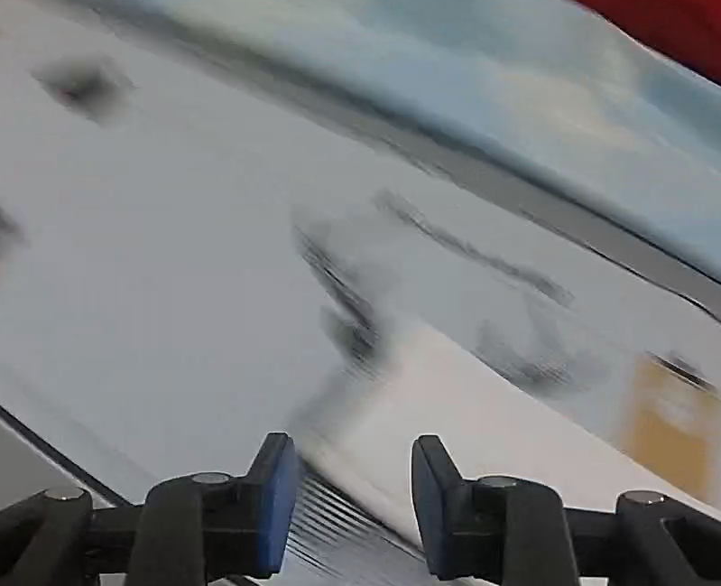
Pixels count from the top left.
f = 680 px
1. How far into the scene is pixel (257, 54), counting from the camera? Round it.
About 54 cm.
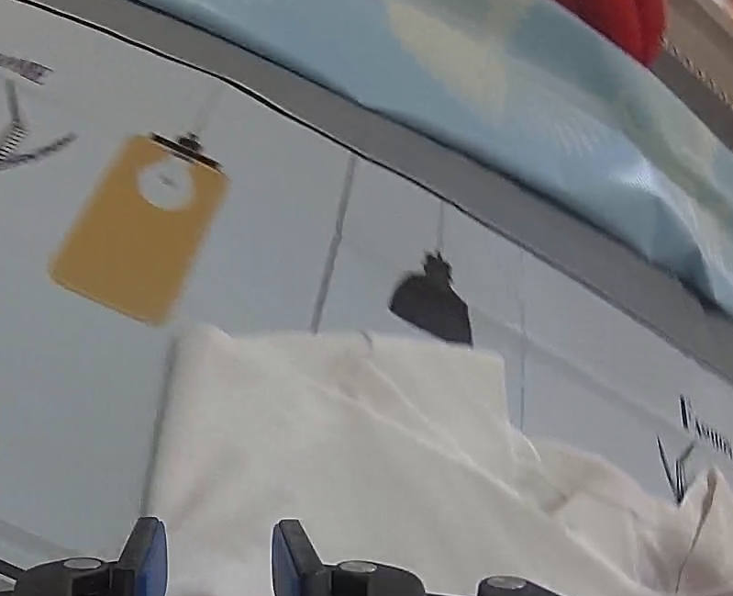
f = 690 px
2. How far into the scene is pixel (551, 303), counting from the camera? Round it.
About 48 cm.
